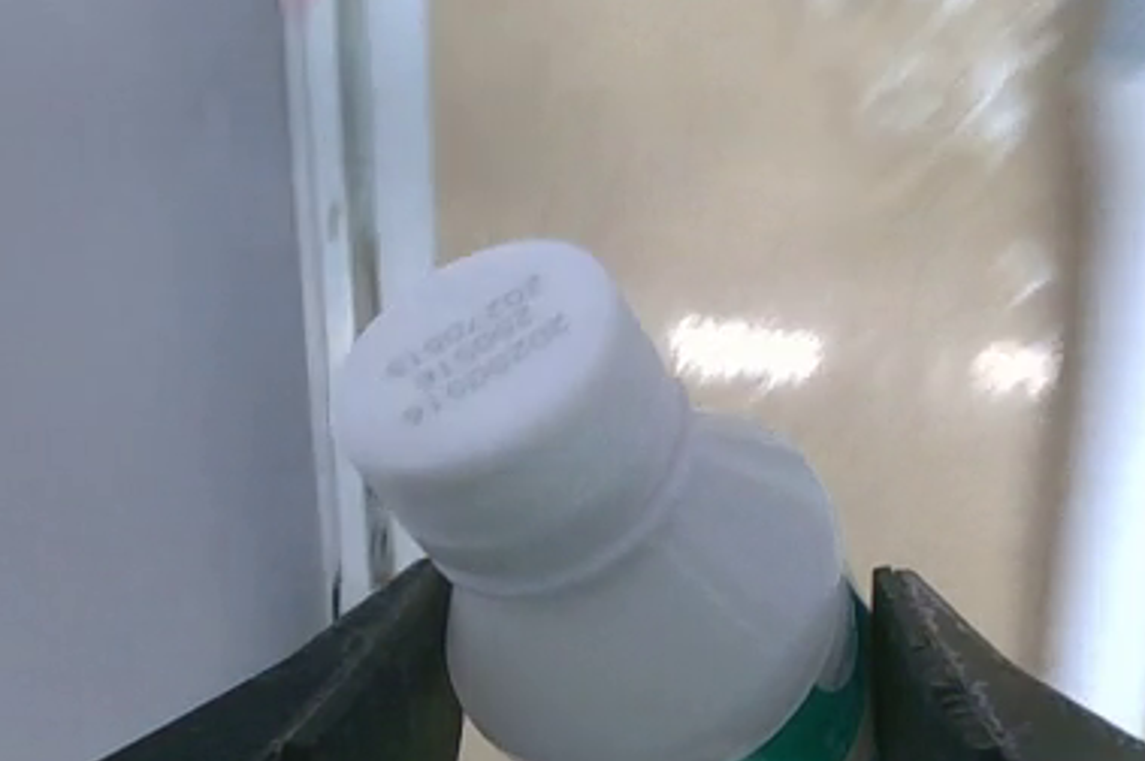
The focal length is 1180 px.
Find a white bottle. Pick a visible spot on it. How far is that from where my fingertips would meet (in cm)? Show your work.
Where the fingertips would meet: pixel (667, 582), depth ≈ 14.8 cm
White bottle: pixel (657, 611), depth ≈ 11.3 cm
Ahead = object depth - fingertip depth = 11.3 - 14.8 = -3.5 cm
Right of the fingertips ≈ 0.1 cm
Down from the fingertips ≈ -0.3 cm
Distance = √(ahead² + right² + down²) = √((-3.5)² + 0.1² + (-0.3)²) = 3.5 cm
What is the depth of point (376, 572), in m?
0.393
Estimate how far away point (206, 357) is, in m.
0.329
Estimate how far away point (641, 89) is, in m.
0.316
